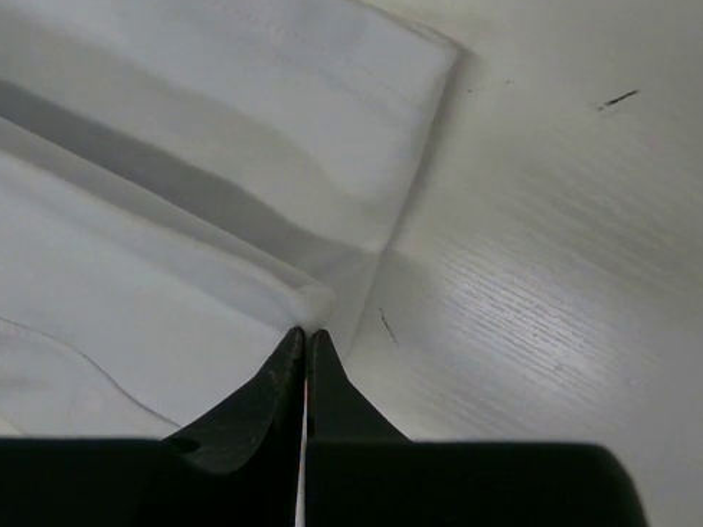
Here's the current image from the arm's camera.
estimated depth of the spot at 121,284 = 0.20 m
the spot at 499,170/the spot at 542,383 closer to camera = the spot at 499,170
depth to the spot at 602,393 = 0.19 m
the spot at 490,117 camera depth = 0.15 m
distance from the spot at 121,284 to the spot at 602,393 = 0.17 m
